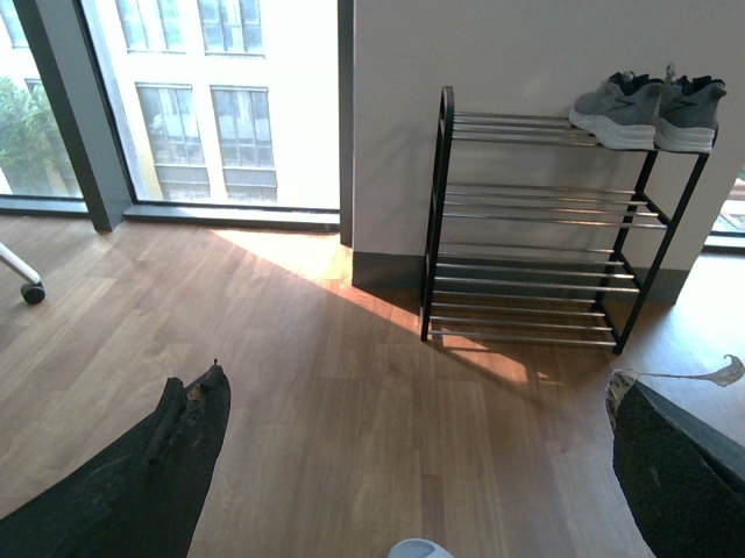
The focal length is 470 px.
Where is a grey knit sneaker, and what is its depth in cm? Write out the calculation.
Location: (617, 111)
Edges: (609, 147), (620, 73)
Size in the image = sqrt((620 - 609)^2 + (147 - 73)^2) = 75 px
Actual size ≈ 13.8 cm
Depth = focal length * actual size / size in the image = 470 * 13.8 / 75 = 86.5 cm
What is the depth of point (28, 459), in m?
0.801
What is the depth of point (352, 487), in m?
0.749
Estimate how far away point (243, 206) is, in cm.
164.6
